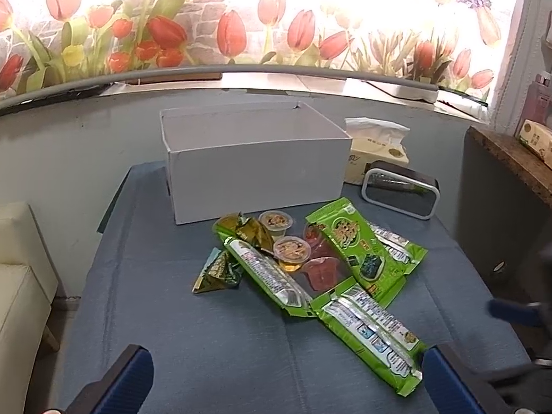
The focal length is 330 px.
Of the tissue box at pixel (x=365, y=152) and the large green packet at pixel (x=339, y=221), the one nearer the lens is the large green packet.
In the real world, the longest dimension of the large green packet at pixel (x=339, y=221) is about 15.3 cm.
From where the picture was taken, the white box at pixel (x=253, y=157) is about 44.9 cm away.
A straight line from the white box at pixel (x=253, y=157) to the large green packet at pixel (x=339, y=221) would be 15.2 cm long.
